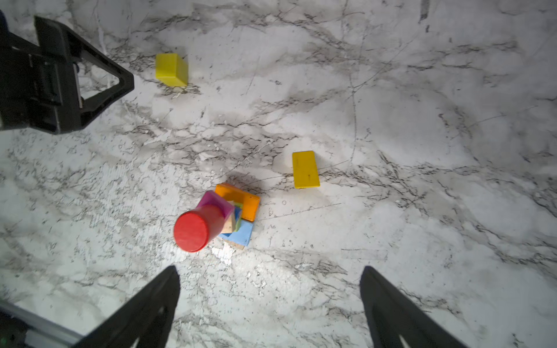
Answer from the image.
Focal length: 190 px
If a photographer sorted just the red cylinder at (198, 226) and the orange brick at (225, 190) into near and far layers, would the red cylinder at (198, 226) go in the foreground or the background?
The foreground
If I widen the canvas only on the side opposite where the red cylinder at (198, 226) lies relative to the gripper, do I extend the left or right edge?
Right
